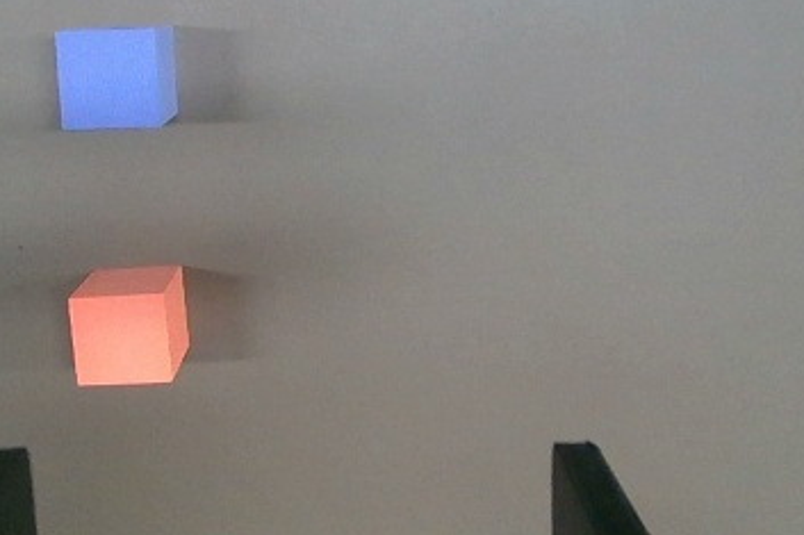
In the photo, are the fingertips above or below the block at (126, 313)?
below
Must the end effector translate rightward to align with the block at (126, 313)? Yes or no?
no
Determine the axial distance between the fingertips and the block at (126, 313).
38 centimeters
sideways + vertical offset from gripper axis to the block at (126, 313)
left: 13 centimeters; down: 9 centimeters
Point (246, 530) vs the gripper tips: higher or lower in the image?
lower
